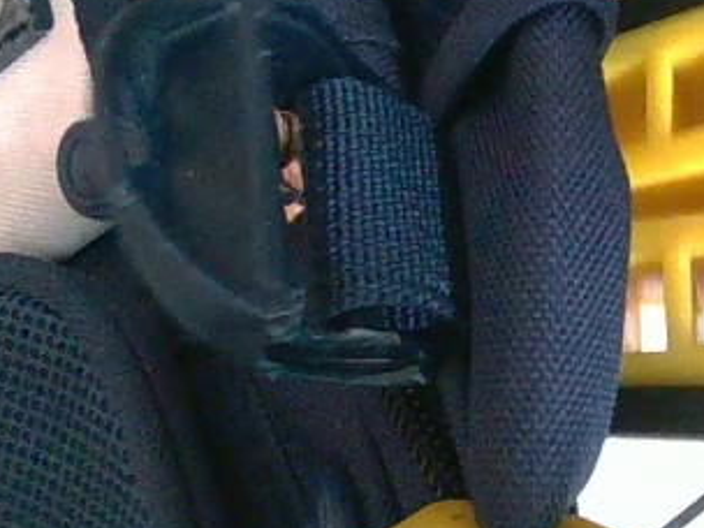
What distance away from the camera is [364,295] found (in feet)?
0.29

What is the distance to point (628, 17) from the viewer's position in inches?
4.30

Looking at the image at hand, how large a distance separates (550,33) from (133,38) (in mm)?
39

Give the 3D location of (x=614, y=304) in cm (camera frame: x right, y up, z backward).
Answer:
(2.5, -0.4, -8.4)

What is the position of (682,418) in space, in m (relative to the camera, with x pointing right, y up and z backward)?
(0.037, -0.017, -0.099)

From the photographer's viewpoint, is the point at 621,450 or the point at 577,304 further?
the point at 621,450

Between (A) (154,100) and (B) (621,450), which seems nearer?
(A) (154,100)

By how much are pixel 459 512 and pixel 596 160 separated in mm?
37

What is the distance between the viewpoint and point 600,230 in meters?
0.09

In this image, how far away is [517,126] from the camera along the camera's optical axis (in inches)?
3.51

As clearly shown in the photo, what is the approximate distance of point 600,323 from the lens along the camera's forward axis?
84 mm

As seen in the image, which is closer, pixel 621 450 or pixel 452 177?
pixel 452 177

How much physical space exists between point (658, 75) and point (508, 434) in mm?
49

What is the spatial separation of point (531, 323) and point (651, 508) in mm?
190

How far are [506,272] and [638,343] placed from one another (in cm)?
2.6

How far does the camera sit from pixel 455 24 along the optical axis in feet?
0.31

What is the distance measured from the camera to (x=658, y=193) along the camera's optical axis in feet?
0.34

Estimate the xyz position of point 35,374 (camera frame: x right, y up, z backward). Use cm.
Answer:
(-6.7, -2.4, -21.1)

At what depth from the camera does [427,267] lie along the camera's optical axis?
93mm

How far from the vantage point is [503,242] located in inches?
3.48
